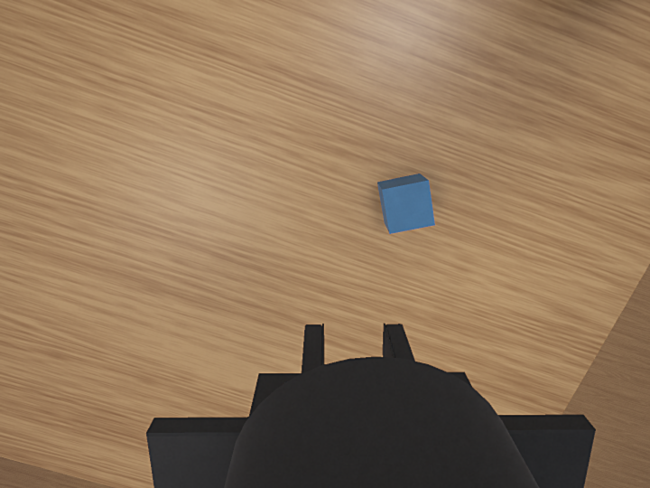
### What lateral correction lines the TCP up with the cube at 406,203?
Right 68mm

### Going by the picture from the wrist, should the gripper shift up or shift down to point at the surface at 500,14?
Up

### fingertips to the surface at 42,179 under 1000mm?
Yes

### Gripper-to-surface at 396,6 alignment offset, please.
Right 58mm / up 156mm

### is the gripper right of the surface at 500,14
No

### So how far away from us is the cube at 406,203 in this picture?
435mm

